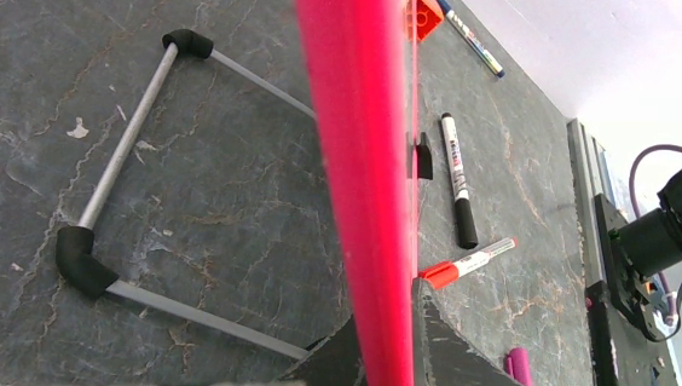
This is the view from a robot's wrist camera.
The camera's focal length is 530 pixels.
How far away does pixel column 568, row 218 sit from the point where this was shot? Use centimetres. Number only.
53.2
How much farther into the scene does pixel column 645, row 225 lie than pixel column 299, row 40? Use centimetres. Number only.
15.0
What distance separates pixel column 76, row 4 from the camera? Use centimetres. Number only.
25.6
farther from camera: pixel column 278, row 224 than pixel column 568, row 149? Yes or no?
no
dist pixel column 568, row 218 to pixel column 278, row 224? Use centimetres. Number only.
38.5
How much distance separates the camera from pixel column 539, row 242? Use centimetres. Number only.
44.7
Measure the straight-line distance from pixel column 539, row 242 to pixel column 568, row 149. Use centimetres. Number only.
31.9
